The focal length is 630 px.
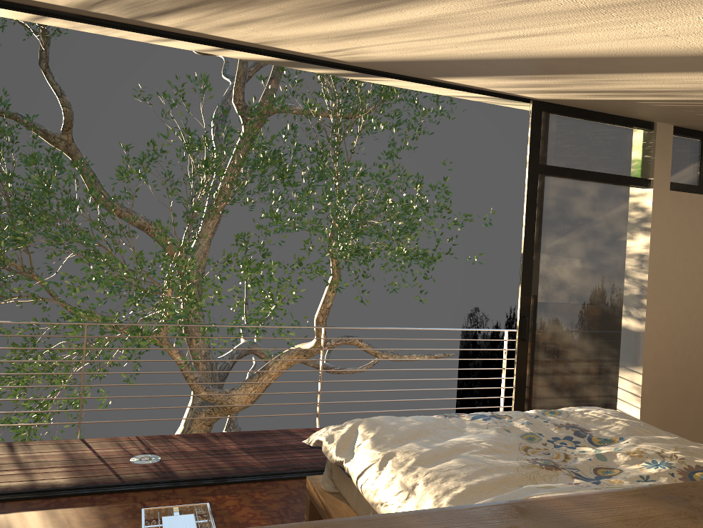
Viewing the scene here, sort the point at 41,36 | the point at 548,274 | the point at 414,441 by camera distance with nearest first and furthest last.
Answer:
1. the point at 414,441
2. the point at 548,274
3. the point at 41,36

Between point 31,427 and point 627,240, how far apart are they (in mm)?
6853

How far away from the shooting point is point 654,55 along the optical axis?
2.42m

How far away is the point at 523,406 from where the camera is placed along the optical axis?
4270mm

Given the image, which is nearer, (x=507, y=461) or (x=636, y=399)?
(x=507, y=461)

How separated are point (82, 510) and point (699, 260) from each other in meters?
4.45

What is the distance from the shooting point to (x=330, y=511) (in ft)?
8.81

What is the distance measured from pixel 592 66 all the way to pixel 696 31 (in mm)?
840

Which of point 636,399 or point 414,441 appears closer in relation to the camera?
point 414,441

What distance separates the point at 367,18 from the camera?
2.50m

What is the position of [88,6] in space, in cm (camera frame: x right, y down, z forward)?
(-124, -122, 306)

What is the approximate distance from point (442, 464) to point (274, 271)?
550 cm

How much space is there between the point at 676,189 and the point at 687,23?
3.07 m

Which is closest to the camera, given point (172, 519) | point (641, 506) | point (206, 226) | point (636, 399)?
point (641, 506)

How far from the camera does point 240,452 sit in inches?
166

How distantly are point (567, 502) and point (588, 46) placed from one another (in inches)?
78.5

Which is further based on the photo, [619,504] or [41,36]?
[41,36]

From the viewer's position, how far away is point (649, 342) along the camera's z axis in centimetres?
457

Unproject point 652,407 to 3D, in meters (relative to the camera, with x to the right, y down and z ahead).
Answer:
(2.26, 1.08, 4.60)

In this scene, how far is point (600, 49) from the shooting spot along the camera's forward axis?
8.03ft

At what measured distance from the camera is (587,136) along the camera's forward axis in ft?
14.4

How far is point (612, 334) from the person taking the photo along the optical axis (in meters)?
4.50

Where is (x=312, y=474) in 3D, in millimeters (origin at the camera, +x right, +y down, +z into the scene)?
(-234, 1259, 3843)
